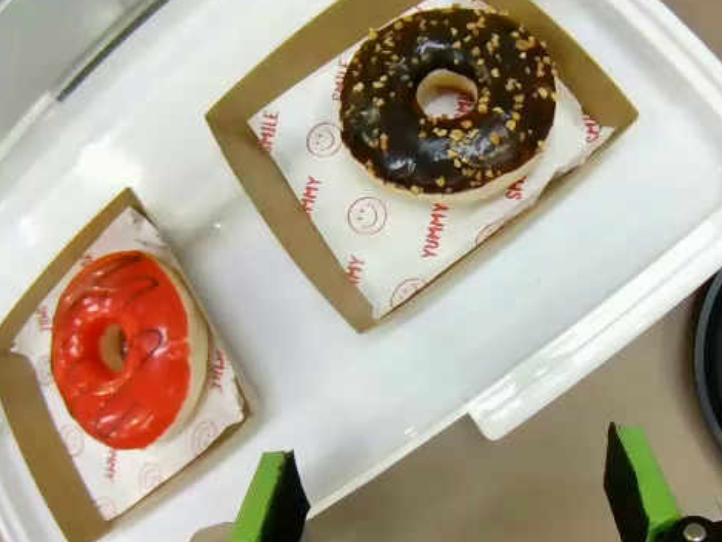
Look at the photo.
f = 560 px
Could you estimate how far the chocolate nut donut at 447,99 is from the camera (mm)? 238 millimeters
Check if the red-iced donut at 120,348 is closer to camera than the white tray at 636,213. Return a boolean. false
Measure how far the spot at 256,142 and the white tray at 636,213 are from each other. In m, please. 0.179 meters
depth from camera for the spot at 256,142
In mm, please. 265 millimeters
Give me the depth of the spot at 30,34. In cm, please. 26.6 centimeters
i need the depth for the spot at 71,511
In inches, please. 10.1 inches
